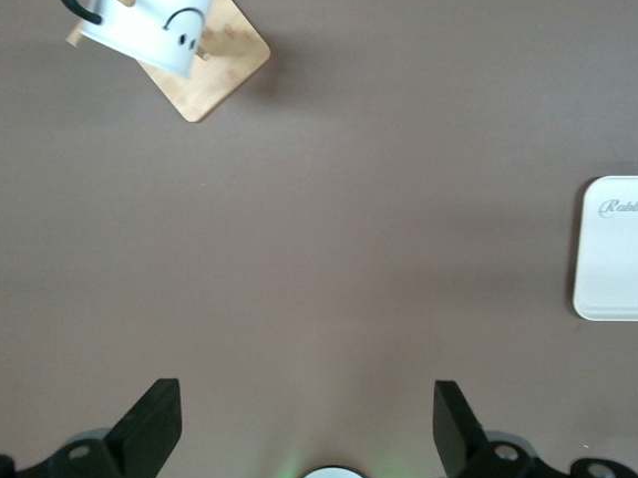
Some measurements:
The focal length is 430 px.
Q1. Who's farther from the camera here, the cup at (154,18) or the tray at (633,292)?
A1. The tray.

Q2. How far from the camera would you say the point at (228,75) is? [centimetres]
A2. 62.4 centimeters.

Q3. Is the point at (626,359) nearer than 100 centimeters to the camera or not? (yes/no)
A3. Yes.

Q4. Next: the point at (566,131) or the point at (49,276), which is closer to the camera?
A4. The point at (566,131).

Q5. Which is at a greater distance from the camera, the point at (569,279) or the point at (50,363)?
A5. The point at (50,363).

